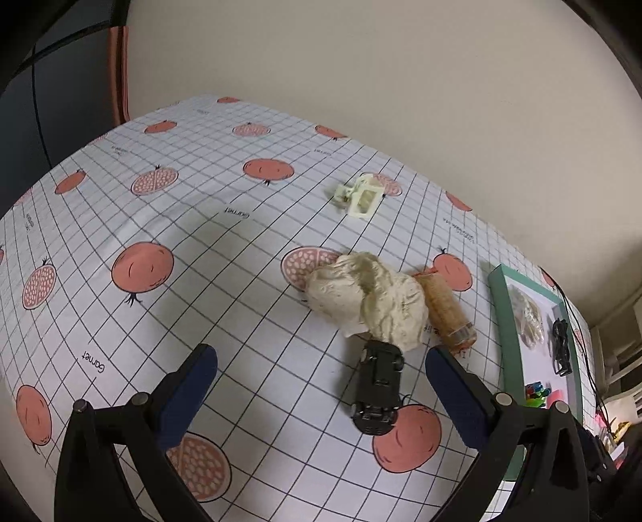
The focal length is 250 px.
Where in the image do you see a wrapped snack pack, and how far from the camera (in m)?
(445, 313), 0.216 m

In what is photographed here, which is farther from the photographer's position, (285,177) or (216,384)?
(285,177)

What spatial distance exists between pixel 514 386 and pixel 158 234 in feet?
1.386

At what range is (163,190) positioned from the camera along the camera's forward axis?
25.1 cm

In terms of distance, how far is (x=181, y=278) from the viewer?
19.8 cm

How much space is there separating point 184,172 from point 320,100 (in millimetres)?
343

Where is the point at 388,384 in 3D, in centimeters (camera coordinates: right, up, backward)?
(5.0, -7.8, -16.4)

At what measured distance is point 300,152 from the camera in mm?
361

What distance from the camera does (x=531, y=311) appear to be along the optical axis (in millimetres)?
235

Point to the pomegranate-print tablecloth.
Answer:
(180, 224)

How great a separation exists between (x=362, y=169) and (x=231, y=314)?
1.020 feet

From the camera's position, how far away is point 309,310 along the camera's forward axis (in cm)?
21.2

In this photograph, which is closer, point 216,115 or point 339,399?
point 339,399

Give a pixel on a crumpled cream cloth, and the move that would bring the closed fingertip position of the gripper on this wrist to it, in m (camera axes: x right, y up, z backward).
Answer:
[368, 299], offset (0.037, 0.018, -0.052)

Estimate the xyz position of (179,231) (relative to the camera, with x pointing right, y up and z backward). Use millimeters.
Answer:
(-146, 48, -224)

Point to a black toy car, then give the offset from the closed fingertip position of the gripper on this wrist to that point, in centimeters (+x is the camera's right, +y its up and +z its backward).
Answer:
[378, 388], offset (4.2, -4.6, -3.1)

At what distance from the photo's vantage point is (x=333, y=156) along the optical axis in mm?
379

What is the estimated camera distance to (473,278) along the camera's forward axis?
11.57 inches

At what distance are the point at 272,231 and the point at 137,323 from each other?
161mm

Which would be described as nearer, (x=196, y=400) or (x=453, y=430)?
(x=196, y=400)

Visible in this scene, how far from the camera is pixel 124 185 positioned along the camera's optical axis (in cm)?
24.2
